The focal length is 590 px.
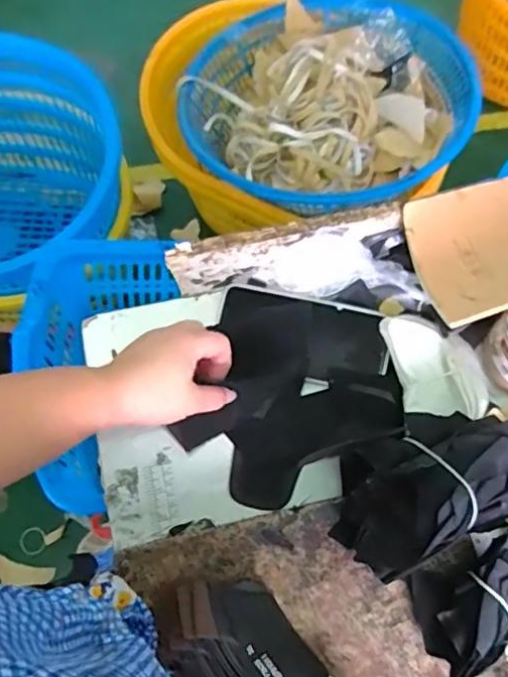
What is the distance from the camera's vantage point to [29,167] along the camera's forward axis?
4.682ft

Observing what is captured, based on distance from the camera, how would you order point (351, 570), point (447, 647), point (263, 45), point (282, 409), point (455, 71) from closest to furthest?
point (447, 647)
point (351, 570)
point (282, 409)
point (455, 71)
point (263, 45)

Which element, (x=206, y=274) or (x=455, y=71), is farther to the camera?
(x=455, y=71)

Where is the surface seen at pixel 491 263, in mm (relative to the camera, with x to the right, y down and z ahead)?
(208, -63, 503)

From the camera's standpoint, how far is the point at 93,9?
1.74m

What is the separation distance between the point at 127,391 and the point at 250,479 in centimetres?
16.8

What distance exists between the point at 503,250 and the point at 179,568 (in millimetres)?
388

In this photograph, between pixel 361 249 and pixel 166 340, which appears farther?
pixel 361 249

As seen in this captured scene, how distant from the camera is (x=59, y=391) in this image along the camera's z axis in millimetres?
408

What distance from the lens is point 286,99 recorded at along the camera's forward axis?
3.775 feet

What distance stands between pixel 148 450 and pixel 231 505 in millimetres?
93

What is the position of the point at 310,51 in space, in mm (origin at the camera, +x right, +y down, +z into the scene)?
(111, -520, 1140)

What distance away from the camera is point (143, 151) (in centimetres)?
170.7

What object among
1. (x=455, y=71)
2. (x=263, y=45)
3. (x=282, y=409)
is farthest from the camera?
(x=263, y=45)

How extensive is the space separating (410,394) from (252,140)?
0.78m

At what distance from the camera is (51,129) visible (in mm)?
1300

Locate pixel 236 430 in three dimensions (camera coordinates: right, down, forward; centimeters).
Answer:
(-1.5, 8.9, 54.8)

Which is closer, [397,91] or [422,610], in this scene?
[422,610]

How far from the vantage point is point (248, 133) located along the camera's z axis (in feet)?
3.85

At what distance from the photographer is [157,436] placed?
1.819ft

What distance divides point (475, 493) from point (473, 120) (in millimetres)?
792

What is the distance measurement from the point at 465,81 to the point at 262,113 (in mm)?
379

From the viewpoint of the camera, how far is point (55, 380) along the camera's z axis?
41.0cm
